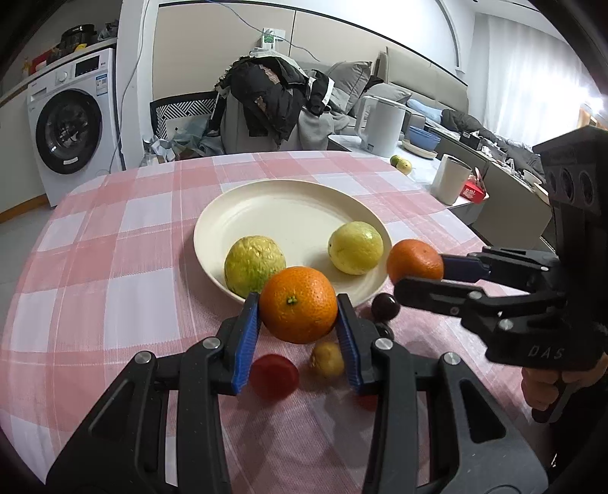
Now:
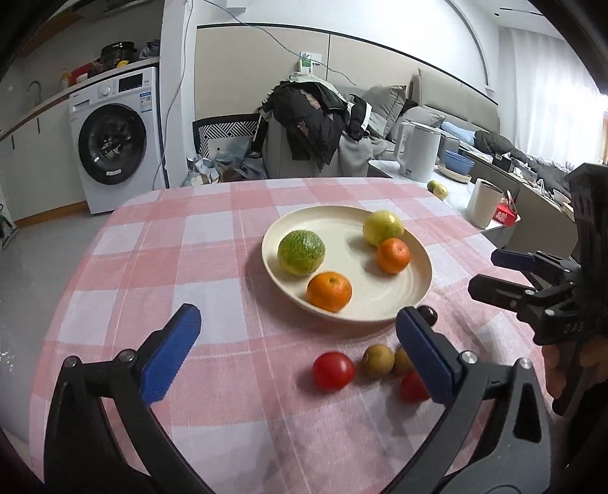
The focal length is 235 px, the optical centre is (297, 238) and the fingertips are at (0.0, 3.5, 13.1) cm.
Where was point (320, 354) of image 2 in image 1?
[256, 358]
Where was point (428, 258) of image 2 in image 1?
[388, 236]
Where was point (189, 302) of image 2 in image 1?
[122, 297]
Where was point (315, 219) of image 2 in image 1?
[262, 195]
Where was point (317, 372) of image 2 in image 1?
[255, 379]
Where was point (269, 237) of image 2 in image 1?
[206, 219]
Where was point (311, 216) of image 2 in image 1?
[256, 192]
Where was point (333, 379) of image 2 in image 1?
[274, 387]
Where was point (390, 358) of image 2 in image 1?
[340, 360]
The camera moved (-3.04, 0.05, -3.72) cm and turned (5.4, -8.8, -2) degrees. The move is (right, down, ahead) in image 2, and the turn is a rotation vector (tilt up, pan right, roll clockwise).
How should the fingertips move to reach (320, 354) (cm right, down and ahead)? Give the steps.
Same point in image 1: (256, 358)
Lens distortion: too large to triangulate
Estimated depth ≈ 21.1 cm
Right of the camera ≈ 2.2 cm
Down from the camera ≈ 11.5 cm
From the fingertips = (right, down, depth) - fingertips = (2.2, 11.5, 21.1) - (0.0, 3.5, 13.1) = (2.2, 8.0, 8.0) cm
Would closing now pinch that exact spot? no
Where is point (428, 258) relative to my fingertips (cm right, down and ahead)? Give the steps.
Same point in image 1: (388, 236)
Lens distortion: too large to triangulate
Estimated depth ≈ 29.2 cm
Right of the camera ≈ 18.4 cm
Down from the camera ≈ 2.7 cm
From the fingertips = (right, down, depth) - fingertips = (18.4, 2.7, 29.2) - (0.0, 3.5, 13.1) = (18.4, -0.8, 16.1) cm
Would closing now pinch that exact spot? no
